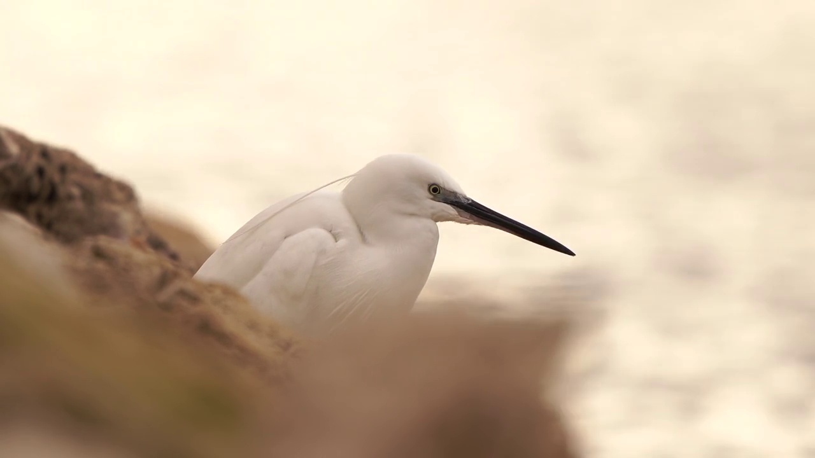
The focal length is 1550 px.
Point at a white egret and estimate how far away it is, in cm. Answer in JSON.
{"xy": [351, 245], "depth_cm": 99.8}
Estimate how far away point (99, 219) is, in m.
0.66
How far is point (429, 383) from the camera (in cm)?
48.7
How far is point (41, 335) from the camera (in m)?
0.47
